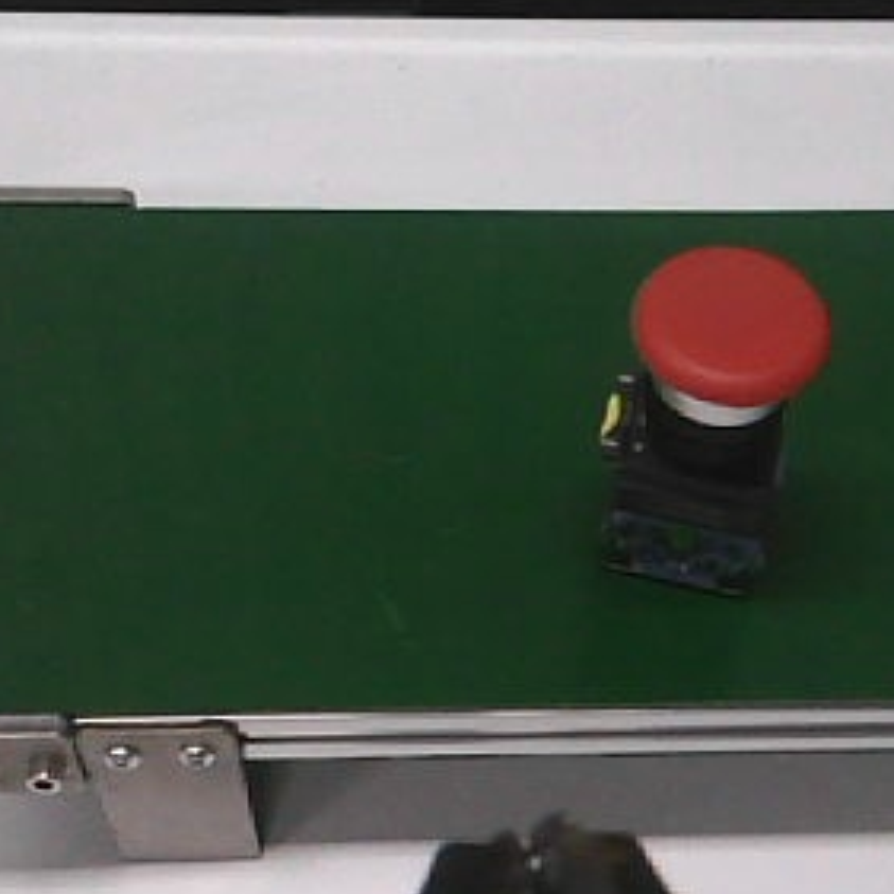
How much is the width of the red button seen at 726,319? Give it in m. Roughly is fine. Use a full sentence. Edge to edge, the red button seen at 726,319 spans 0.04 m.
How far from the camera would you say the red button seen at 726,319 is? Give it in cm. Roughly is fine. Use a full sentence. The red button seen at 726,319 is at a depth of 30 cm.
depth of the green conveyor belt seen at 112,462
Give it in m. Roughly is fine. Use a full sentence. From the lens, the green conveyor belt seen at 112,462 is about 0.36 m away.
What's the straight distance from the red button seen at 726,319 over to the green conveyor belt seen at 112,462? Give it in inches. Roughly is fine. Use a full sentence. The vector from the red button seen at 726,319 to the green conveyor belt seen at 112,462 has a length of 6 in.
